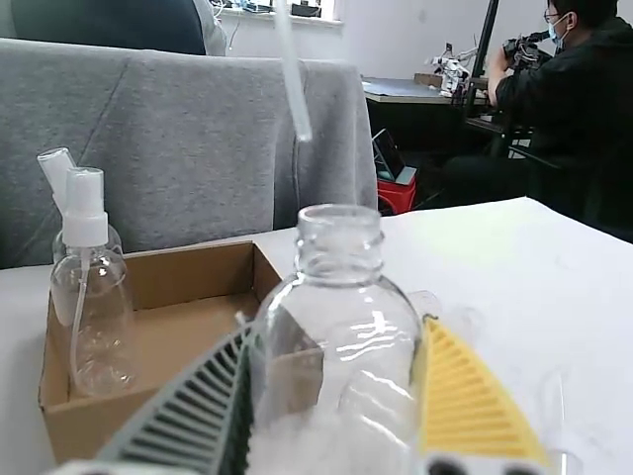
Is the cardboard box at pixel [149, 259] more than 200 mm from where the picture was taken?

Yep.

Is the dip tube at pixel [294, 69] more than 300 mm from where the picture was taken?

Yep.

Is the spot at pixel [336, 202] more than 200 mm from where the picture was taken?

Yep.

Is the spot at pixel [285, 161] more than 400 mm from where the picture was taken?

Yep.

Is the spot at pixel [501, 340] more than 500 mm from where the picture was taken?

Nope.

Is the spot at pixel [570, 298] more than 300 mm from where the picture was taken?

Yep.

